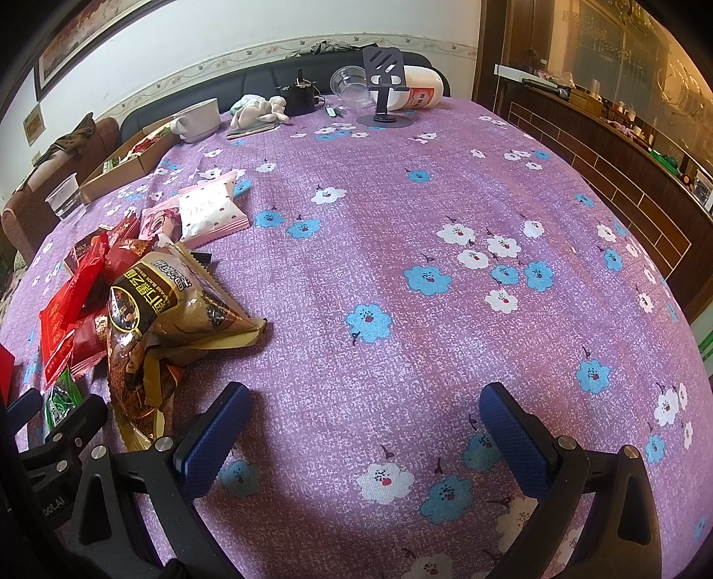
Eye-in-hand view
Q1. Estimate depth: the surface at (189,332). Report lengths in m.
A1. around 0.101m

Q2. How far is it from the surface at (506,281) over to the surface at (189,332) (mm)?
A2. around 169mm

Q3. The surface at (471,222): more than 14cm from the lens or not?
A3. yes

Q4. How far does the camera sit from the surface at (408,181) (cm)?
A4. around 21.6cm

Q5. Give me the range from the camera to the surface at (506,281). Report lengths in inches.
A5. around 5.9in

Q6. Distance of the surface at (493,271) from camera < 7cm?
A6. no

